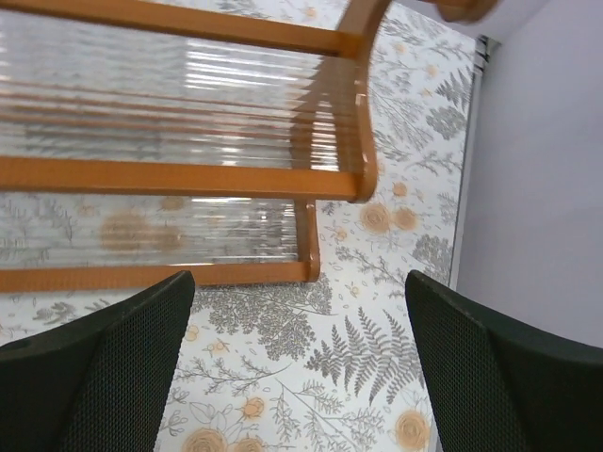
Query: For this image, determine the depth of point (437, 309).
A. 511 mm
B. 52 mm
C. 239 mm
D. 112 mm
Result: D
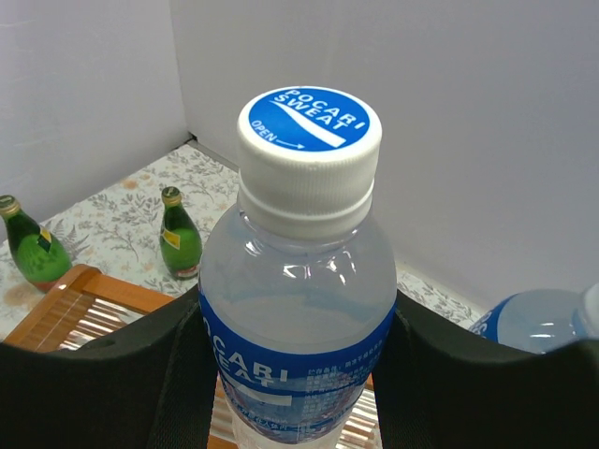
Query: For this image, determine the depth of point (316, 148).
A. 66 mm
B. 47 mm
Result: A
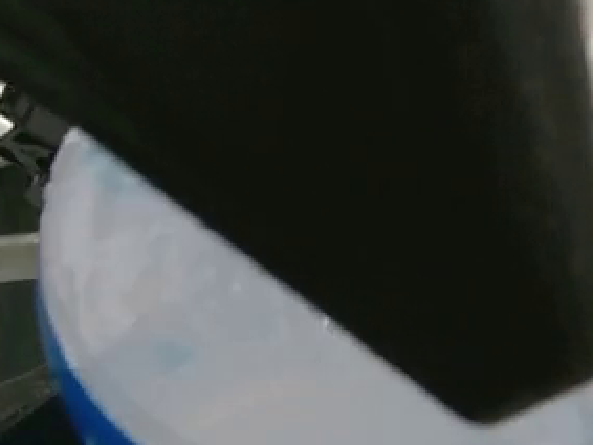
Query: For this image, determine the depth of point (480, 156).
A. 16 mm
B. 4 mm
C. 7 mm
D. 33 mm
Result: D
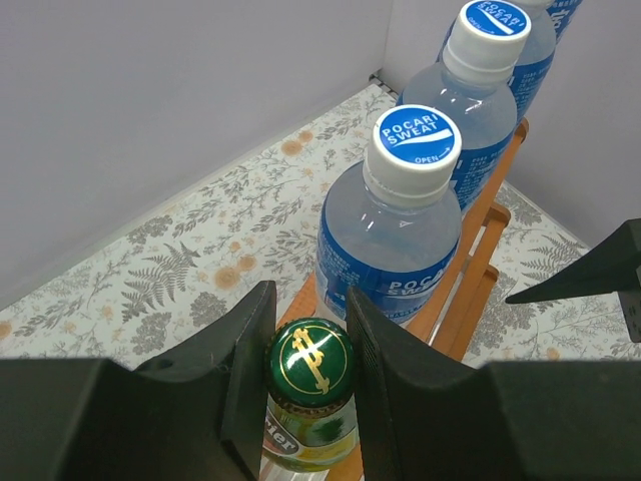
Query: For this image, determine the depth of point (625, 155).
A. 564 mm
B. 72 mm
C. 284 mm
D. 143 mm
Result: A
